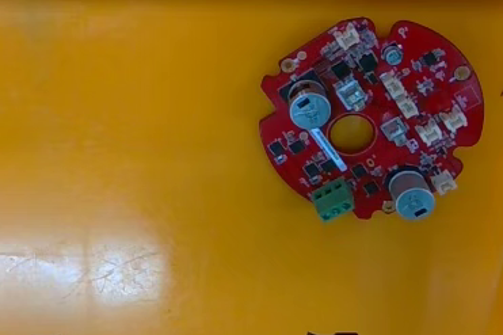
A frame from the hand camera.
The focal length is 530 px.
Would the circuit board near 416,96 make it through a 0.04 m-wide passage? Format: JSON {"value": false}
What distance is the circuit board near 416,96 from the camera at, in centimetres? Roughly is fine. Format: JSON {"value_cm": 22}
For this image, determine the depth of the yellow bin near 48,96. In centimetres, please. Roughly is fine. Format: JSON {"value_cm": 23}
